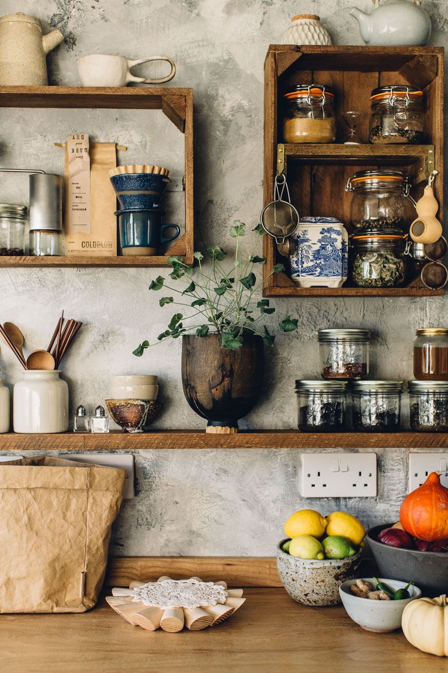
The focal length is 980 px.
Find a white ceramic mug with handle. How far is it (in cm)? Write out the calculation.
Pixel: (116, 70)
Opposite edges: (78, 70), (175, 71)
Size in pixels = sqrt((175 - 78)^2 + (71 - 70)^2) = 97 px
Real size: about 17.9 cm
Depth = focal length * real size / size in pixels = 980 * 17.9 / 97 = 180.8 cm
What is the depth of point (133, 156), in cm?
190.0
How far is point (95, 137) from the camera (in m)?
1.90
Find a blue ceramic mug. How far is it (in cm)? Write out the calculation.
Pixel: (143, 232)
Opposite edges: (119, 232), (180, 232)
Size in pixels = 180 - 119 = 61 px
Real size: about 11.1 cm
Depth = focal length * real size / size in pixels = 980 * 11.1 / 61 = 178.3 cm
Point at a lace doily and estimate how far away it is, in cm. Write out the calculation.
Pixel: (180, 593)
Opposite edges: (132, 593), (228, 593)
Size in pixels = 228 - 132 = 96 px
Real size: about 16.6 cm
Depth = focal length * real size / size in pixels = 980 * 16.6 / 96 = 169.5 cm
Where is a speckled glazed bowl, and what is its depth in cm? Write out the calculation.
Pixel: (315, 577)
Opposite edges: (279, 575), (352, 579)
Size in pixels = sqrt((352 - 279)^2 + (579 - 575)^2) = 73 px
Real size: about 12.8 cm
Depth = focal length * real size / size in pixels = 980 * 12.8 / 73 = 171.8 cm
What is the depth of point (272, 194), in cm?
178.5
